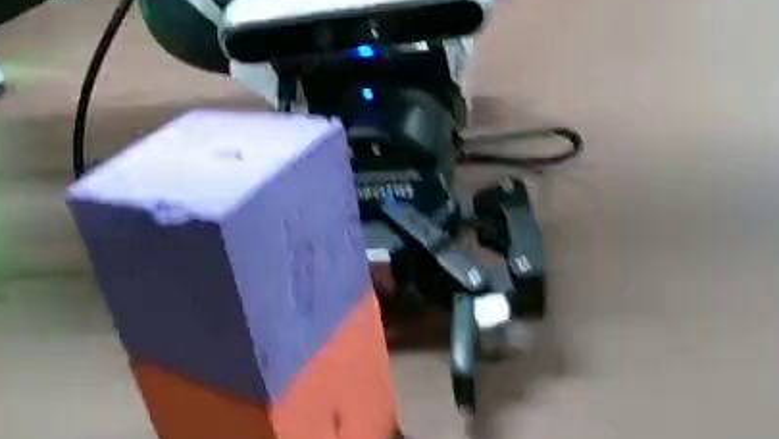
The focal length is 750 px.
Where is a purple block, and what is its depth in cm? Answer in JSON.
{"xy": [222, 228], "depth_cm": 17.9}
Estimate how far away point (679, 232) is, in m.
0.34
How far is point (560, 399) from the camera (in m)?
0.27
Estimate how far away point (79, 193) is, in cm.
20.5
